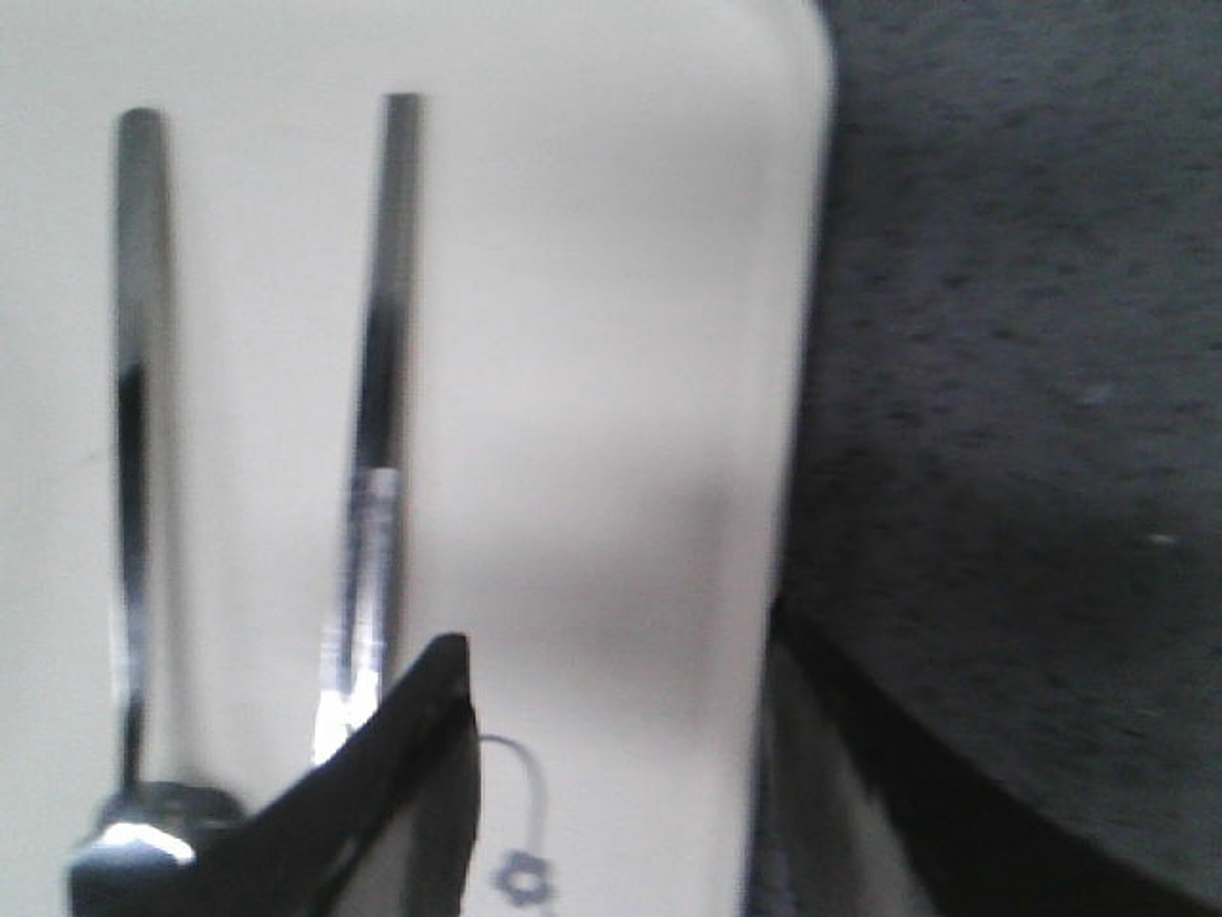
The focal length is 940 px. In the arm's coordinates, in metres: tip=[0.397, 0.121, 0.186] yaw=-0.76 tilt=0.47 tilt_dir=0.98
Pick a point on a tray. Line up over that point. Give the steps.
Tray: pixel (611, 287)
Where the gripper would land: (655, 633)
Gap right in the image ≈ -0.007 m
Gap up in the image ≈ 0.069 m
Image right, in the arm's axes = (cos(yaw), sin(yaw)) = (cos(-0.76), sin(-0.76)) = (0.725, -0.689)
Image up, in the arm's axes = (-sin(yaw), cos(yaw)) = (0.689, 0.725)
Move = gap right × image right + gap up × image up = -0.007 × (0.725, -0.689) + 0.069 × (0.689, 0.725) = (0.042, 0.055) m
Goal = tip + move = (0.397, 0.121) + (0.042, 0.055) = (0.439, 0.176) m
Length of the move = √(0.042² + 0.055²) = 0.069 m
Lined up to begin with (within 0.02 m)? 0.069 ≥ 0.02, so no
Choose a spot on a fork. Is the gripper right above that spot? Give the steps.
Fork: pixel (134, 421)
Where the gripper would land: (655, 633)
Gap right in the image ≈ -0.104 m
Gap up in the image ≈ 0.044 m
Image right, in the arm's axes = (cos(yaw), sin(yaw)) = (cos(-0.76), sin(-0.76)) = (0.725, -0.689)
Image up, in the arm's axes = (-sin(yaw), cos(yaw)) = (0.689, 0.725)
Move = gap right × image right + gap up × image up = -0.104 × (0.725, -0.689) + 0.044 × (0.689, 0.725) = (-0.045, 0.104) m
Goal = tip + move = (0.397, 0.121) + (-0.045, 0.104) = (0.352, 0.225) m
Length of the move = √((-0.045)² + 0.104²) = 0.113 m
Lined up (within 0.02 m)? 0.113 ≥ 0.02, so no
